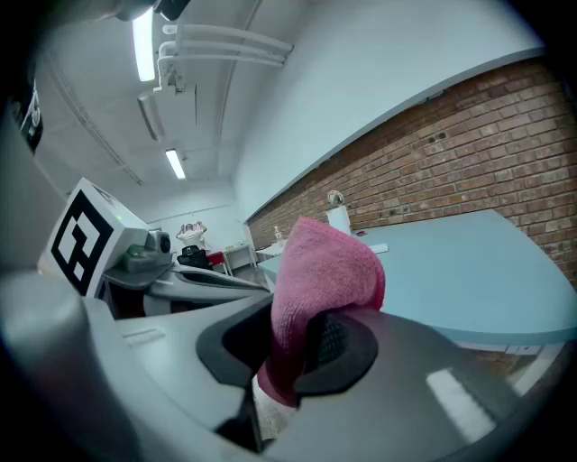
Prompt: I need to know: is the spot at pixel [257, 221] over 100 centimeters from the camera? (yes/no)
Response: Yes.

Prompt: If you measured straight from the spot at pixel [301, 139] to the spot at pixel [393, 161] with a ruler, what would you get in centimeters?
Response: About 83 centimeters apart.

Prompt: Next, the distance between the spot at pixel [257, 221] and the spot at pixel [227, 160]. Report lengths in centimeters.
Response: The distance is about 191 centimeters.

